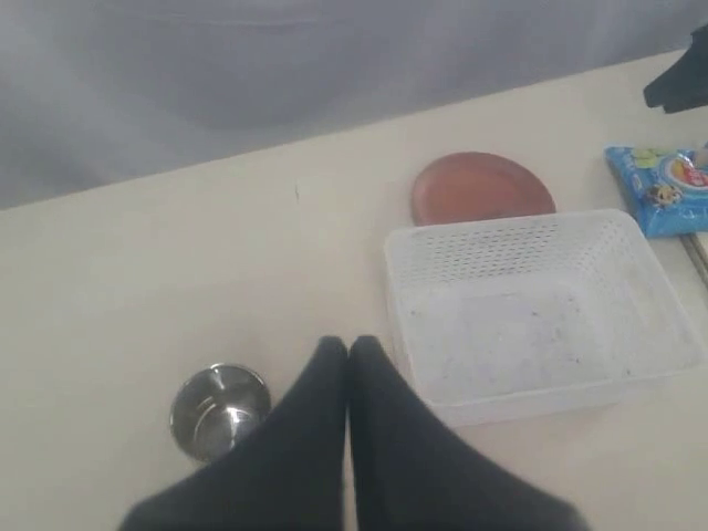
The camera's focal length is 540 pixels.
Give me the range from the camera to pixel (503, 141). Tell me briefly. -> The camera is separated from pixel (503, 141) by 67.0 cm.
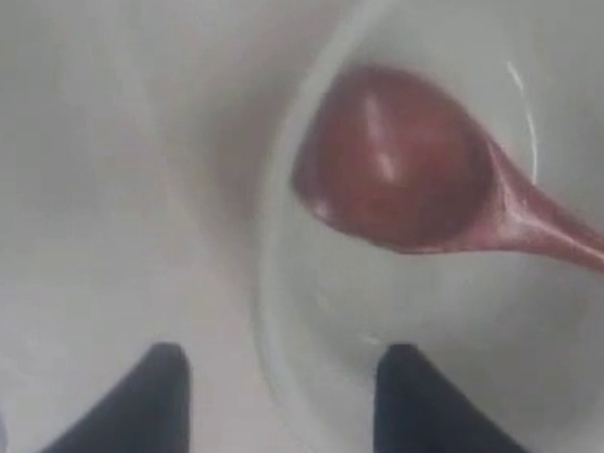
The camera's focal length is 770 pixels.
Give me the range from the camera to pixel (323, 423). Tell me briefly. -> The camera is separated from pixel (323, 423) by 20.8 cm.
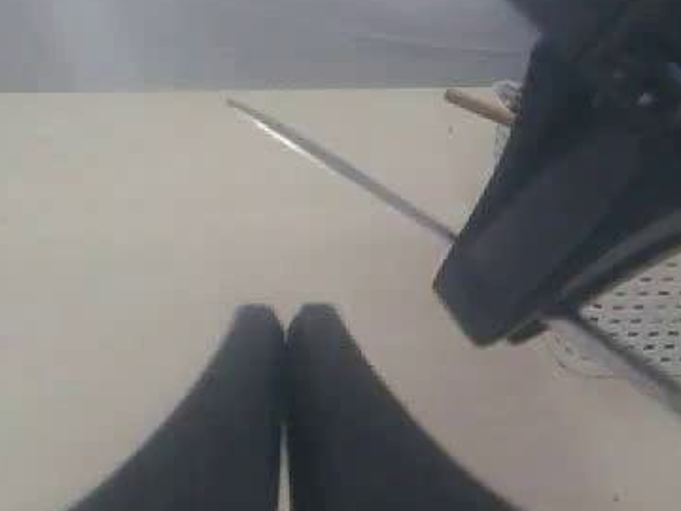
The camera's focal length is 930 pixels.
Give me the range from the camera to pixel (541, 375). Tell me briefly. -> The camera is separated from pixel (541, 375) by 46.0 cm.
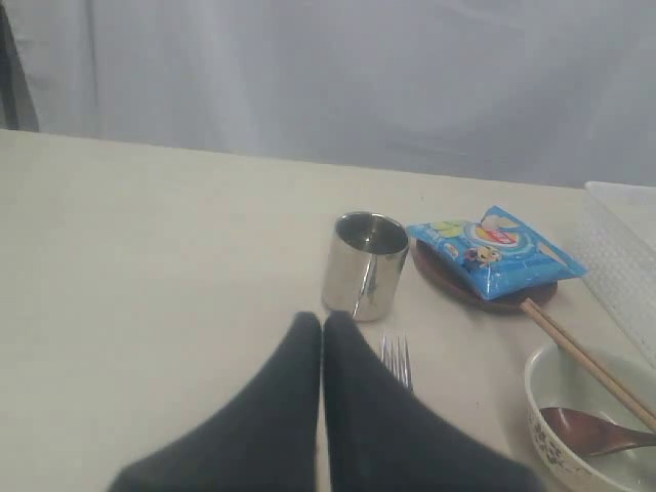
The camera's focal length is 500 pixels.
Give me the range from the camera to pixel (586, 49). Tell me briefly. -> The camera is separated from pixel (586, 49) by 104.2 cm.
